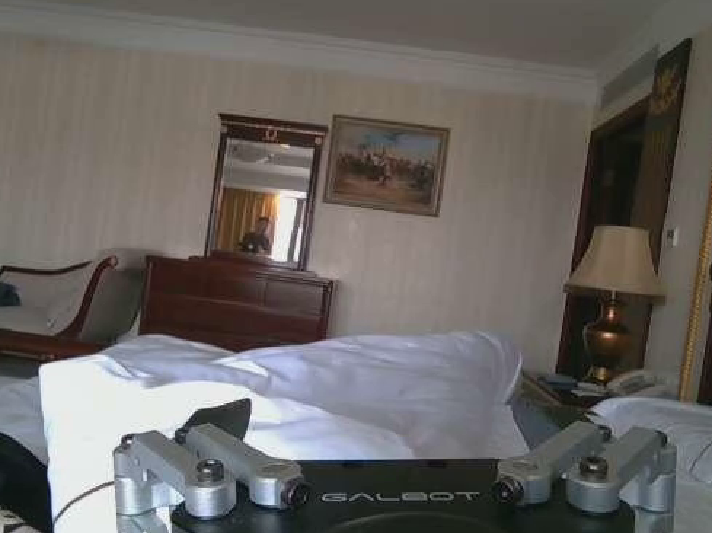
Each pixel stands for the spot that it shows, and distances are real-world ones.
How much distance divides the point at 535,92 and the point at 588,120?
395 mm

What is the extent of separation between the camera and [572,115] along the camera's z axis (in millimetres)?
3769

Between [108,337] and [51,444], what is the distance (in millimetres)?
3180

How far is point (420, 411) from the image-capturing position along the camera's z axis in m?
1.023

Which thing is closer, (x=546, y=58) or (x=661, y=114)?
(x=661, y=114)

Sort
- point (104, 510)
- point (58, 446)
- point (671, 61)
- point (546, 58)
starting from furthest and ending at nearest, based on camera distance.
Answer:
point (546, 58) → point (671, 61) → point (58, 446) → point (104, 510)

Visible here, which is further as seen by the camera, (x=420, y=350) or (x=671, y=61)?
(x=671, y=61)

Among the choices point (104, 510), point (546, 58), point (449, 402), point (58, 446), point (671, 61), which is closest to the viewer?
point (104, 510)

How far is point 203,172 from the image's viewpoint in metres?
3.834

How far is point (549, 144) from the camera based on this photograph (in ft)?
12.385

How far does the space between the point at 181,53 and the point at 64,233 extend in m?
1.446

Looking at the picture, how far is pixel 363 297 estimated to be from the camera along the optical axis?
380.8 centimetres

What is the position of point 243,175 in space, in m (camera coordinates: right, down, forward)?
(-0.741, -0.601, 3.793)

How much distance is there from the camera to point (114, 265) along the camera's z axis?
3.144 m

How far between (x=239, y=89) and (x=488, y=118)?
1656 mm

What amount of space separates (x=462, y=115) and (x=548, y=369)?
1758mm

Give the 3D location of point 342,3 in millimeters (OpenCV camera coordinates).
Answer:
(-75, -1483, 3255)

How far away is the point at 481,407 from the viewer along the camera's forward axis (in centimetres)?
131.4

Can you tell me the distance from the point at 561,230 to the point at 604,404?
2.080m

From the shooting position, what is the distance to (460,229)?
379.2 centimetres

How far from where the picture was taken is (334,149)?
3.804 metres

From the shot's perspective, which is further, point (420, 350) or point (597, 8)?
point (597, 8)

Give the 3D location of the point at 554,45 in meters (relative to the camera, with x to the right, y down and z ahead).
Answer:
(1.185, -1.323, 3.462)
